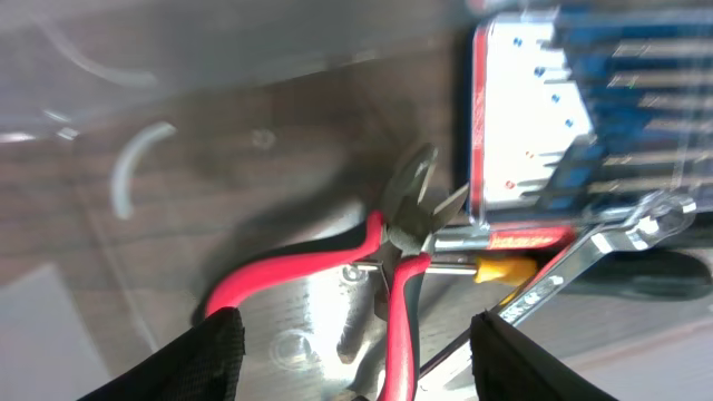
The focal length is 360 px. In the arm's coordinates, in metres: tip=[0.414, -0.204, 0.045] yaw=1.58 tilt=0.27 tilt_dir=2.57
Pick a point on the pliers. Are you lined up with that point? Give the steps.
Pliers: at (402, 224)
Going straight down, the gripper lands at: (338, 260)
Offset right in the picture: about 0.018 m
Offset up in the picture: about 0.020 m
Picture right, in the arm's axes = (cos(yaw), sin(yaw)) = (cos(1.58), sin(1.58)) = (-0.009, 1.000)
Picture up, in the arm's axes = (-sin(yaw), cos(yaw)) = (-1.000, -0.009)
Move = offset right * picture right + offset up * picture up = 0.018 * (-0.009, 1.000) + 0.020 * (-1.000, -0.009) = (-0.020, 0.018) m
New position = tip + move = (0.414, -0.204) + (-0.020, 0.018) = (0.394, -0.186) m
Length of the move = sqrt((-0.020)^2 + 0.018^2) = 0.027 m
Lined up (within 0.02 m)? 0.027 >= 0.02, so no
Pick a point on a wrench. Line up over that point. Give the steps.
Wrench: at (662, 215)
Going straight down, the gripper lands at: (338, 260)
Offset right in the picture: about 0.104 m
Offset up in the picture: about 0.024 m
Picture right, in the arm's axes = (cos(yaw), sin(yaw)) = (cos(1.58), sin(1.58)) = (-0.009, 1.000)
Picture up, in the arm's axes = (-sin(yaw), cos(yaw)) = (-1.000, -0.009)
Move = offset right * picture right + offset up * picture up = 0.104 * (-0.009, 1.000) + 0.024 * (-1.000, -0.009) = (-0.025, 0.104) m
New position = tip + move = (0.414, -0.204) + (-0.025, 0.104) = (0.389, -0.100) m
Length of the move = sqrt((-0.025)^2 + 0.104^2) = 0.107 m
Lined up before moving (within 0.02 m)? 0.107 >= 0.02, so no
